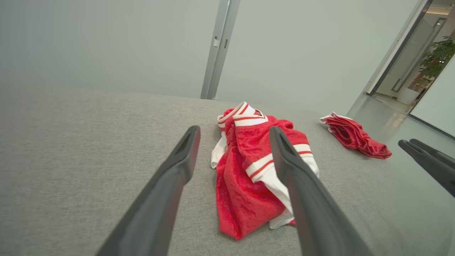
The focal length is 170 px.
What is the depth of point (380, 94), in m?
3.840
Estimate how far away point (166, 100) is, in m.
0.414
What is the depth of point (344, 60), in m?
0.930
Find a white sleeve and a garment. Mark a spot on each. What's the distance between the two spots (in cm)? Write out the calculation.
White sleeve: at (220, 149), depth ≈ 28.0 cm
Garment: at (253, 201), depth ≈ 19.1 cm
Difference across the image ≈ 5.9 cm
Depth difference = 28.0 - 19.1 = 8.9 cm
Total distance = √(difference across the image² + depth difference²) = √(5.9² + 8.9²) = 10.7 cm
